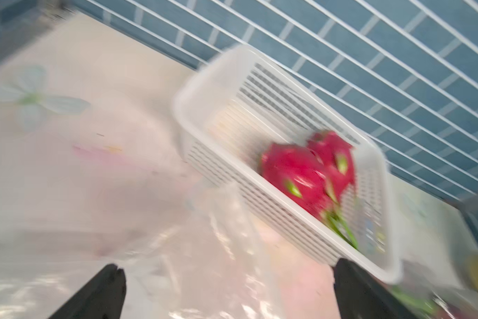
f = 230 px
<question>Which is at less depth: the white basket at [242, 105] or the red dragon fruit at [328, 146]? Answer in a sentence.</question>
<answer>The red dragon fruit is closest.</answer>
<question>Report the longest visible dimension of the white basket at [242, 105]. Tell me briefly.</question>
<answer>About 361 mm, I think.</answer>
